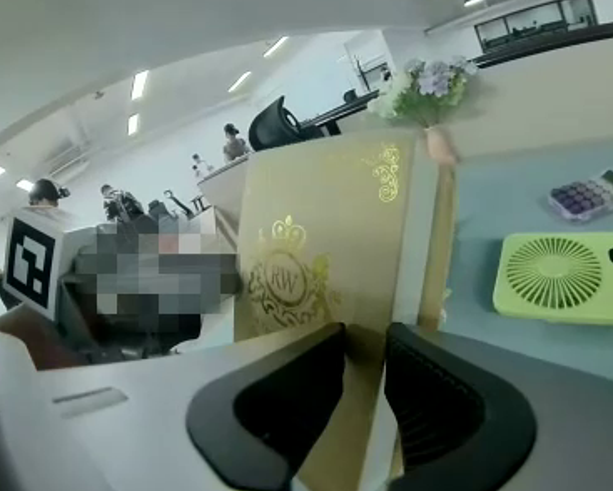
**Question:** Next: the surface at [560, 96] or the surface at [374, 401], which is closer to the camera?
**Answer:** the surface at [374, 401]

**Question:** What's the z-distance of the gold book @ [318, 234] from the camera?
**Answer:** roughly 0.125 m

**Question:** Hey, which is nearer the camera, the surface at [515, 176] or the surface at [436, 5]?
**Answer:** the surface at [515, 176]

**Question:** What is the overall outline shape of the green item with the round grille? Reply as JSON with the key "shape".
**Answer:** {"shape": "rounded rectangle"}

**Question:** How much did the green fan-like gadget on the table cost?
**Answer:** I can't tell its price from the photo.

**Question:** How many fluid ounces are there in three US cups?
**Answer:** Three US cups equal 24 US fluid ounces.

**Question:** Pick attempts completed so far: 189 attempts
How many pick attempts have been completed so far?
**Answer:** 189 attempts

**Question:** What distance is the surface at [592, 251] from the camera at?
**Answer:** roughly 0.176 m

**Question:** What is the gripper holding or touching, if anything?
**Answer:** Its two black fingers appear to be gripping or closing around the gold book with the crest on its cover.

